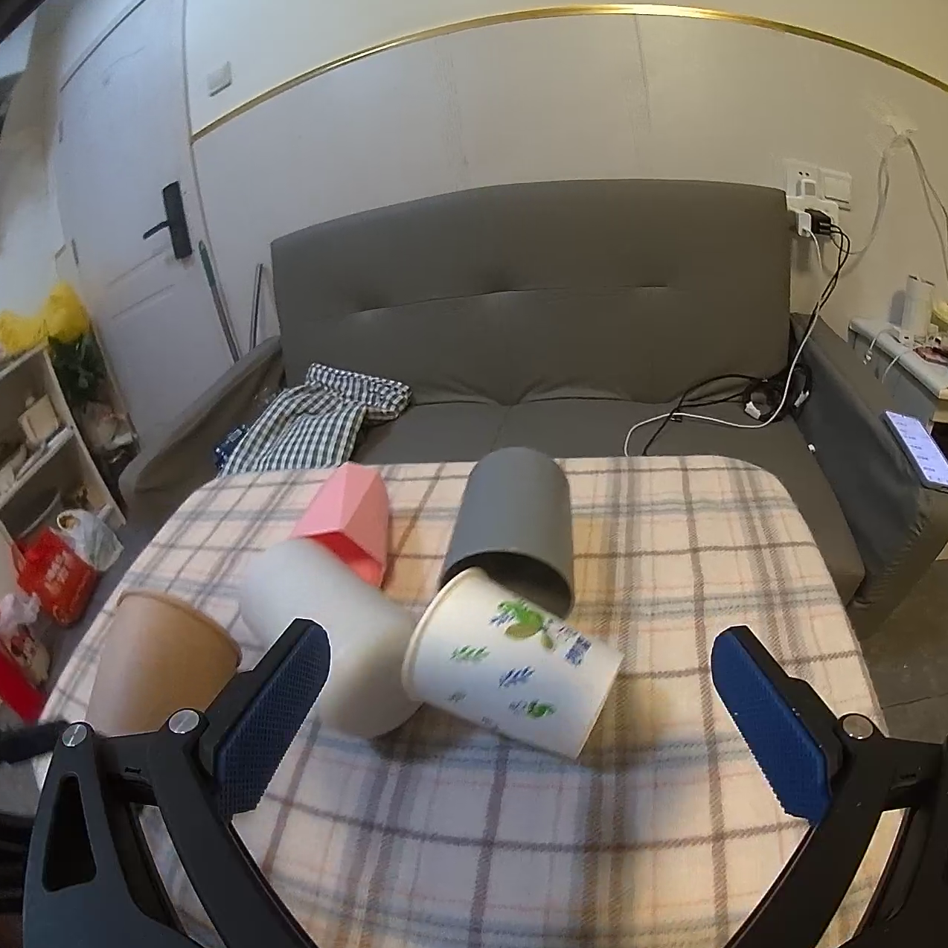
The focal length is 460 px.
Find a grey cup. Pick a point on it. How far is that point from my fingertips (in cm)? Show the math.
Where the fingertips would meet: at (526, 619), depth ≈ 12.9 cm
Grey cup: at (515, 516), depth ≈ 23.4 cm
Ahead = object depth − fingertip depth = 23.4 − 12.9 = 10.5 cm
Right of the fingertips ≈ -0.5 cm
Down from the fingertips ≈ -2.4 cm
Distance = √(ahead² + right² + down²) = √(10.5² + (-0.5)² + (-2.4)²) = 10.8 cm
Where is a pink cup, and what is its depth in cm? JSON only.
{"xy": [346, 516], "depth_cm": 26.1}
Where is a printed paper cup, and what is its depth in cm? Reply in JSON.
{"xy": [515, 667], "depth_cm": 17.4}
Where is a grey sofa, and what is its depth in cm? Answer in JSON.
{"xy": [536, 306], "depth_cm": 84.8}
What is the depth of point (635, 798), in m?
0.169
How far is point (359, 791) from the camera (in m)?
0.180
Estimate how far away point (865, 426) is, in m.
0.538
